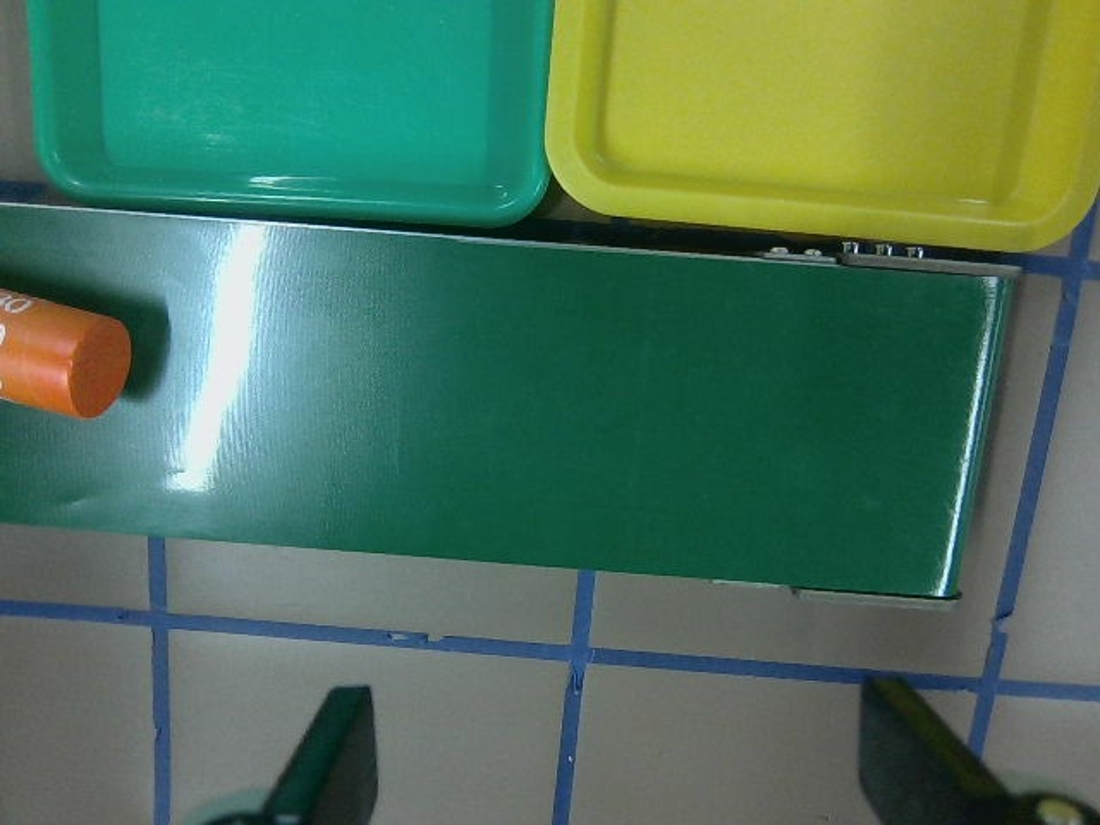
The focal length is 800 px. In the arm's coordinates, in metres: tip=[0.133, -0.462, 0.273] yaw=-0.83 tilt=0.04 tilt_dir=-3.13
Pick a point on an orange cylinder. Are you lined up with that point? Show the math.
Orange cylinder: at (62, 353)
Where the gripper would land: (592, 472)
Error right in the image ~ -0.224 m
Error up in the image ~ 0.061 m
Image right, in the arm's axes = (cos(yaw), sin(yaw)) = (cos(-0.83), sin(-0.83)) = (0.675, -0.738)
Image up, in the arm's axes = (-sin(yaw), cos(yaw)) = (0.738, 0.675)
Move = error right * image right + error up * image up = -0.224 * (0.675, -0.738) + 0.061 * (0.738, 0.675) = (-0.106, 0.206) m
New position = tip + move = (0.133, -0.462) + (-0.106, 0.206) = (0.027, -0.256) m
Distance to move = sqrt((-0.106)**2 + 0.206**2) = 0.232 m
Lined up (within 0.02 m)? 0.232 >= 0.02, so no
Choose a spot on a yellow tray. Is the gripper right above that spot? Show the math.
Yellow tray: at (930, 121)
Where the gripper would land: (592, 472)
Error right in the image ~ 0.172 m
Error up in the image ~ 0.164 m
Image right, in the arm's axes = (cos(yaw), sin(yaw)) = (cos(-0.83), sin(-0.83)) = (0.675, -0.738)
Image up, in the arm's axes = (-sin(yaw), cos(yaw)) = (0.738, 0.675)
Move = error right * image right + error up * image up = 0.172 * (0.675, -0.738) + 0.164 * (0.738, 0.675) = (0.237, -0.016) m
New position = tip + move = (0.133, -0.462) + (0.237, -0.016) = (0.370, -0.478) m
Distance to move = sqrt(0.237**2 + (-0.016)**2) = 0.238 m
Lined up (within 0.02 m)? 0.238 >= 0.02, so no
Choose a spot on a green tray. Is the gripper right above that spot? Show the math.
Green tray: at (387, 110)
Where the gripper would land: (592, 472)
Error right in the image ~ -0.101 m
Error up in the image ~ 0.176 m
Image right, in the arm's axes = (cos(yaw), sin(yaw)) = (cos(-0.83), sin(-0.83)) = (0.675, -0.738)
Image up, in the arm's axes = (-sin(yaw), cos(yaw)) = (0.738, 0.675)
Move = error right * image right + error up * image up = -0.101 * (0.675, -0.738) + 0.176 * (0.738, 0.675) = (0.062, 0.193) m
New position = tip + move = (0.133, -0.462) + (0.062, 0.193) = (0.195, -0.269) m
Distance to move = sqrt(0.062**2 + 0.193**2) = 0.203 m
Lined up (within 0.02 m)? 0.203 >= 0.02, so no
